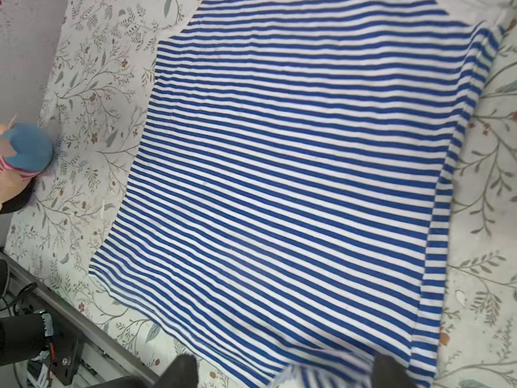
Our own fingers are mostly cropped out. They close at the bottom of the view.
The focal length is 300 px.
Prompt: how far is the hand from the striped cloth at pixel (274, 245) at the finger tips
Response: 0.22 m

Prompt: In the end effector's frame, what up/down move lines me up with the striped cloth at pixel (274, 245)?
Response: down: 0.09 m

